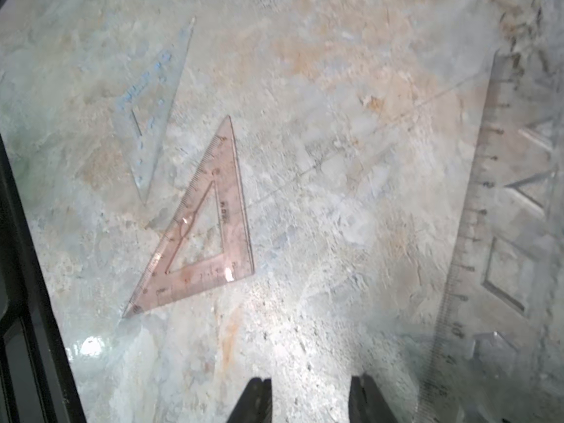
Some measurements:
true distance the spot at pixel (399, 93) to the spot at pixel (490, 374) (centimetres) = 10.7
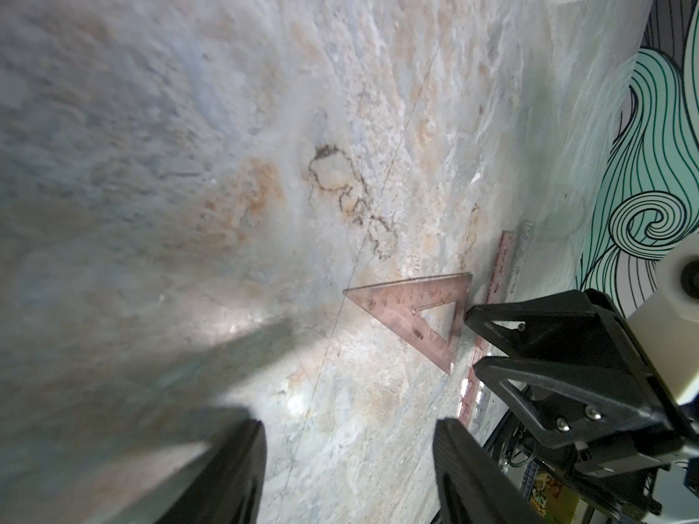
true distance the spot at pixel (376, 354) to the spot at pixel (410, 321) (centimetres) = 2.8
